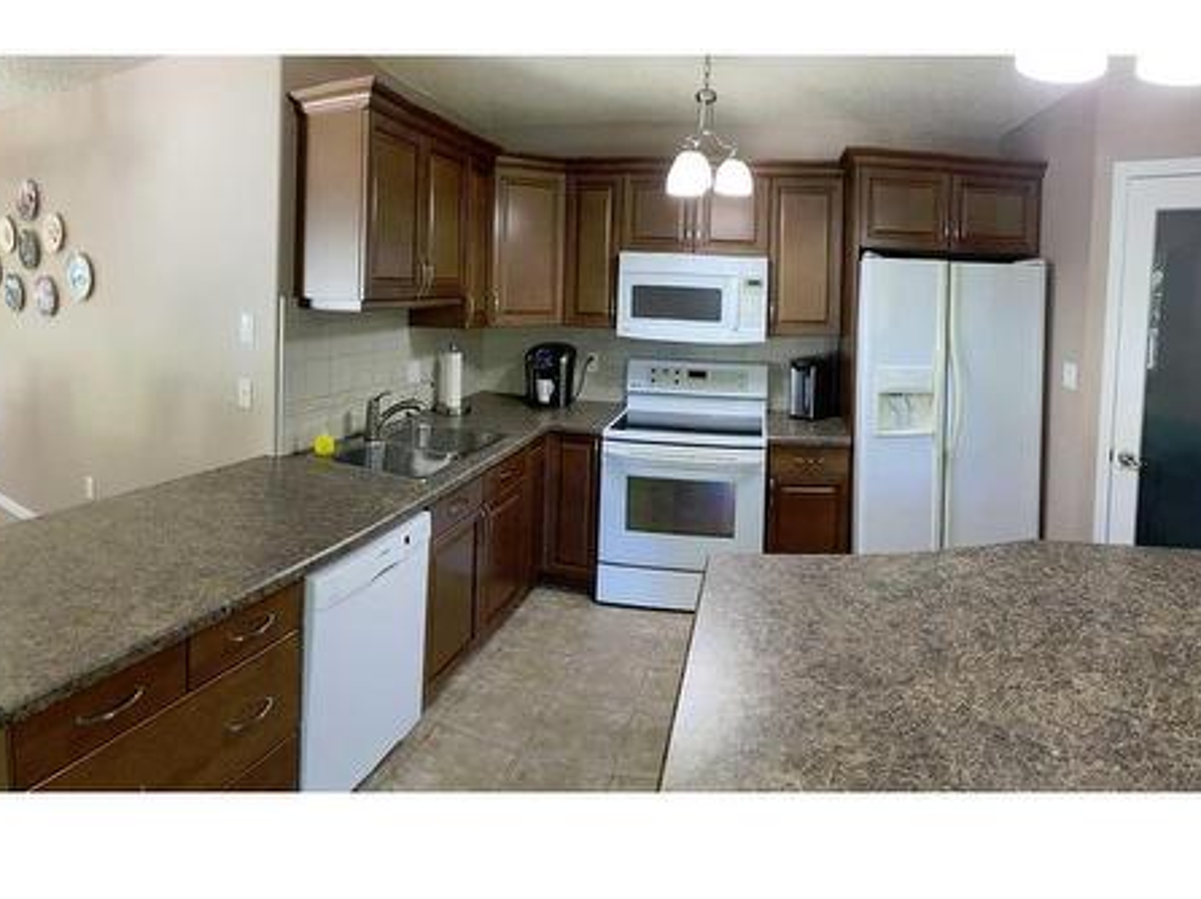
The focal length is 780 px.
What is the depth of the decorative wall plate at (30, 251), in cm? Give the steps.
Edge pixels: (28, 228), (30, 269)
Real size ~ 19.4 cm
Apparent size = sqrt((30 - 28)**2 + (269 - 228)**2) = 41 px
Depth = focal length * real size / apparent size = 780 * 19.4 / 41 = 369.1 cm
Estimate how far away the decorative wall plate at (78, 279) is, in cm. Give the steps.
Edge pixels: (80, 251), (80, 302)
Real size ~ 21.6 cm
Apparent size = 302 - 251 = 51 px
Depth = focal length * real size / apparent size = 780 * 21.6 / 51 = 330.4 cm
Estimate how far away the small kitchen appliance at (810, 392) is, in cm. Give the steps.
Edge pixels: (813, 355), (813, 420)
Real size ~ 30.7 cm
Apparent size = 420 - 355 = 65 px
Depth = focal length * real size / apparent size = 780 * 30.7 / 65 = 368.4 cm
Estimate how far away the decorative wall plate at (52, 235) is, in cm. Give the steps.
Edge pixels: (51, 212), (56, 253)
Real size ~ 18.5 cm
Apparent size = sqrt((56 - 51)**2 + (253 - 212)**2) = 41 px
Depth = focal length * real size / apparent size = 780 * 18.5 / 41 = 352.0 cm
